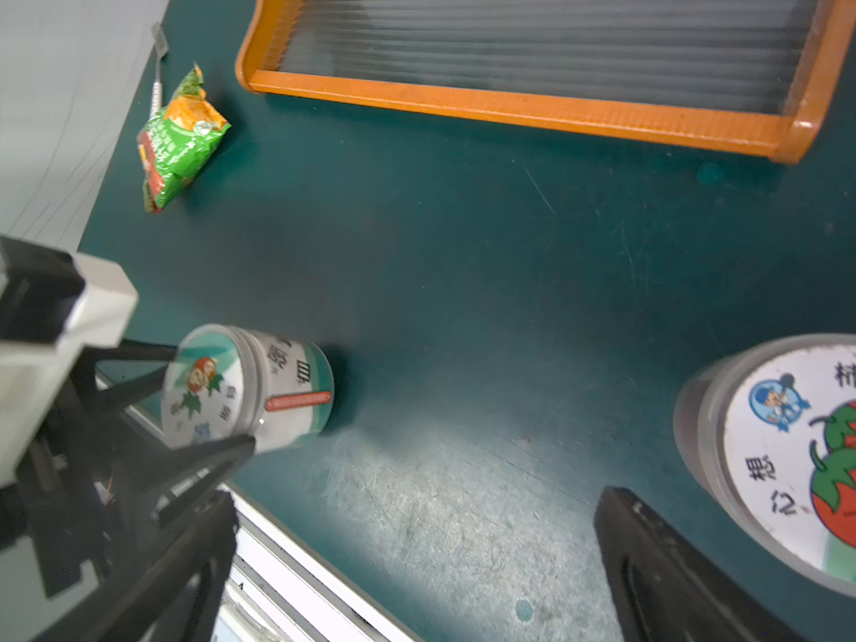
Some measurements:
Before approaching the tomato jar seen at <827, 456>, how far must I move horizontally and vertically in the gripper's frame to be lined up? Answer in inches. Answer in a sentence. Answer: To center the tomato jar seen at <827, 456> on the tool axis, the gripper moves 6.0 inches to the right and 0.9 inches down.
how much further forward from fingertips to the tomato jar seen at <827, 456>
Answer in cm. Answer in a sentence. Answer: Ignoring sideways offset, the tomato jar seen at <827, 456> is ahead of the fingertips along the gripper's pointing direction by 4.0 centimeters.
